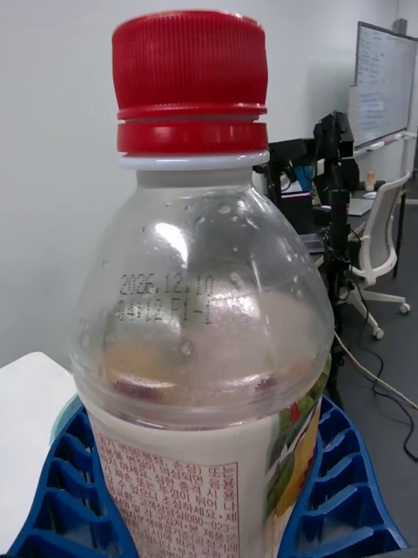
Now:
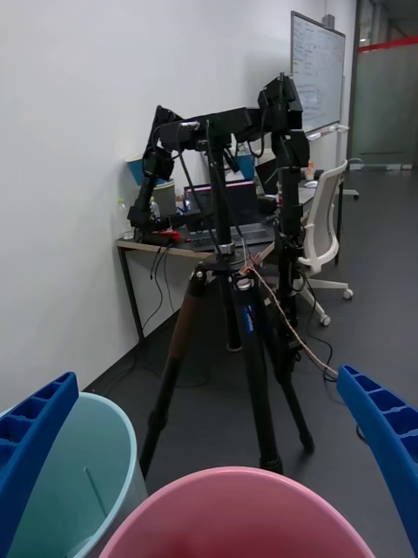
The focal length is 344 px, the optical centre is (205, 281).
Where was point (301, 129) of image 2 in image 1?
[352, 156]
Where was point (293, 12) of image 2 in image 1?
[360, 23]
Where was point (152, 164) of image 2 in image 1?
moved
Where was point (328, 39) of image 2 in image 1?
[398, 46]
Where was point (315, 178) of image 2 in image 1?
[375, 189]
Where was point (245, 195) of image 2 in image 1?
[300, 207]
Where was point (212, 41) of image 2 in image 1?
[275, 56]
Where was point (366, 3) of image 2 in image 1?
out of view
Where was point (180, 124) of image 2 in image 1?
moved
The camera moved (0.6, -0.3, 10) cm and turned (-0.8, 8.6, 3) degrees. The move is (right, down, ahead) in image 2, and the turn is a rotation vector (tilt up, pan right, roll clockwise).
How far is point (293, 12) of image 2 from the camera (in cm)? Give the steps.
In image 1: (360, 23)
Lens distortion: too large to triangulate
Depth ≈ 248.8 cm
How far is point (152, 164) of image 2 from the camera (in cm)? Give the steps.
In image 1: it moved, so can't triangulate
Depth ≈ 76.6 cm
